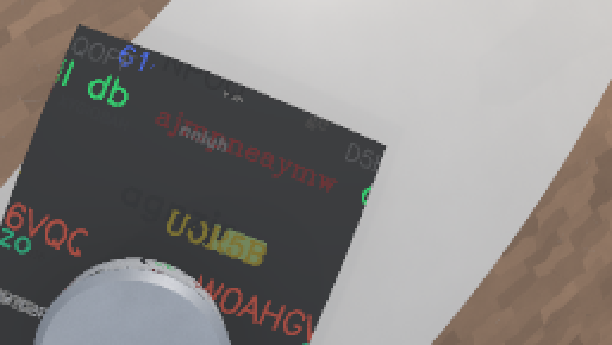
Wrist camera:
> Which is at less depth: the can near 134,339 or the book near 177,203? Answer in a sentence.
Comparing the can near 134,339 with the book near 177,203, the nearer to the camera is the can.
> Does the point at 489,336 appear closer to the camera than the point at 225,246 in this picture? Reply YES or NO.
NO
> Order the point at 115,291 and the point at 486,72 by distance to the camera: which is closest? Answer in a sentence.
Looking at the point at 115,291 and the point at 486,72, what sits nearer the lens is the point at 115,291.
> please estimate depth for the point at 396,17
Answer in a sentence.
The distance from the camera to the point at 396,17 is 28 cm.
